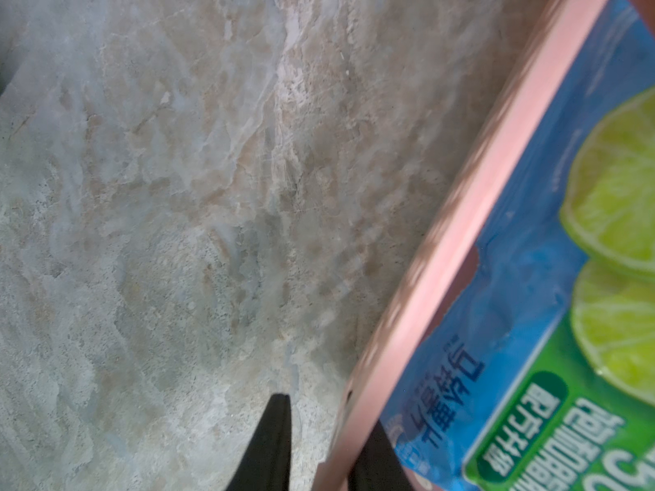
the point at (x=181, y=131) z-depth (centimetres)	16.6
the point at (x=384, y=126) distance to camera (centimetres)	14.6
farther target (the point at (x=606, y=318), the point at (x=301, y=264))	point at (x=301, y=264)
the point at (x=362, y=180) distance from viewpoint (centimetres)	14.8
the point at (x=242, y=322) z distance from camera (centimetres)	16.3
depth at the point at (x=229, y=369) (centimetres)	16.6
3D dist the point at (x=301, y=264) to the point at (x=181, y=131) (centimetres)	10.6
